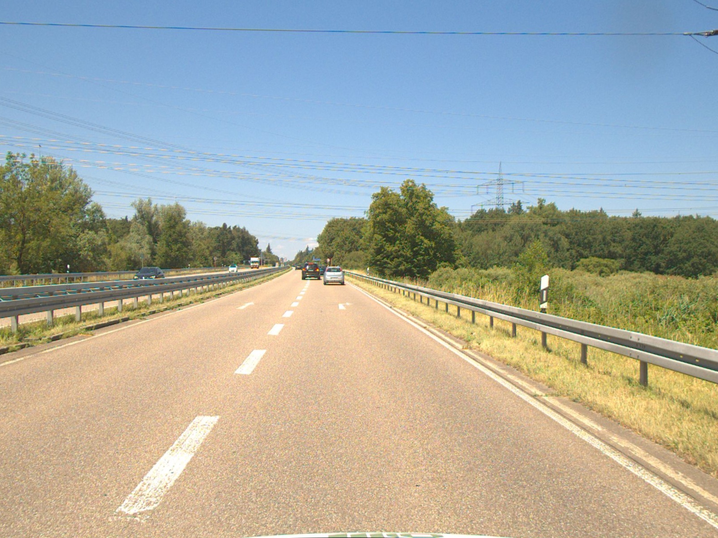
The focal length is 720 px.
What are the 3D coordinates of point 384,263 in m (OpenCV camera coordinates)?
(2.79, -0.54, 78.99)

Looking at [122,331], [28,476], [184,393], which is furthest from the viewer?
[122,331]

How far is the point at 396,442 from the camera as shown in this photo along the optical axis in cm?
640

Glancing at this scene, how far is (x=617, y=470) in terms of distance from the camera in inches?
220

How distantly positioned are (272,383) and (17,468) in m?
4.30

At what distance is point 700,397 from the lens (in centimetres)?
844

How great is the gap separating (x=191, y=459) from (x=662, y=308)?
23.8m

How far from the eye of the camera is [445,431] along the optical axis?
6806mm

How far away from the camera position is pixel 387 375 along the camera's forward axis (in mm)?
10286

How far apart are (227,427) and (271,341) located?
7903mm

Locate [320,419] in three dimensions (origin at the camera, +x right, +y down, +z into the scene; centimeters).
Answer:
(-39, 146, 736)

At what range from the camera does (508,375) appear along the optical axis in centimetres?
1030

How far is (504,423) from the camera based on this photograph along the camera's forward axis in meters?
7.29

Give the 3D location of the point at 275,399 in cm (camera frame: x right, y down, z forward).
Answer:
(-97, 144, 836)

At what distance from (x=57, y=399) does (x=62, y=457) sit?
2.64 meters

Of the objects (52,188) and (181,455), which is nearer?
(181,455)

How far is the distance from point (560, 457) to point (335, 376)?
4750 mm

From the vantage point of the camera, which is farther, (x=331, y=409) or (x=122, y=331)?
(x=122, y=331)

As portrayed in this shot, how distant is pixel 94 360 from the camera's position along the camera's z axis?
11591mm

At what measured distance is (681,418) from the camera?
692 centimetres

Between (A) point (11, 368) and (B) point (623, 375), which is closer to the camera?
(B) point (623, 375)

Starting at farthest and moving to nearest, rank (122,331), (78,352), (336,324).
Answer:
(336,324), (122,331), (78,352)

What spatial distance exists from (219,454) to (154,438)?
2.74 feet
